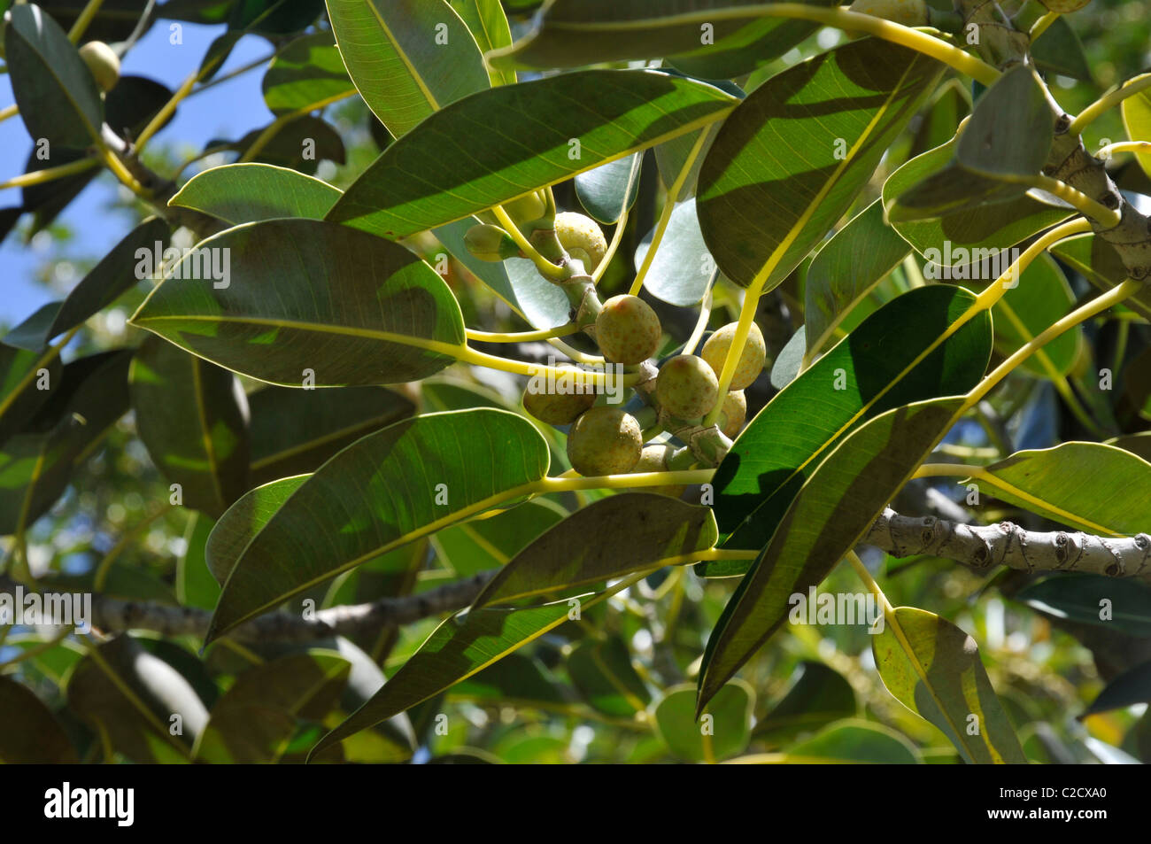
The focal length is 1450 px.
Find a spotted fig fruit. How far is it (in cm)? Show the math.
Pixel: (605, 442)
Endpoints: (567, 452), (641, 432)
Span in the image = √((641 − 567)² + (452 − 432)²) = 77 px
Physical span ≈ 2.2 cm
Distance = focal length × physical span ÷ span in the image = 1450 × 2.2 ÷ 77 = 41.4 cm
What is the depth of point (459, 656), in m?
0.45
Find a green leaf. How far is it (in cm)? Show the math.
Pixel: (539, 150)
Endpoints: (328, 215), (732, 98)
Span in the image = √((732 − 328)² + (215 − 98)²) = 421 px
Physical span ≈ 11.3 cm
Distance = focal length × physical span ÷ span in the image = 1450 × 11.3 ÷ 421 = 38.9 cm
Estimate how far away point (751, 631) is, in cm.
38.8
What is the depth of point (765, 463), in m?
0.42
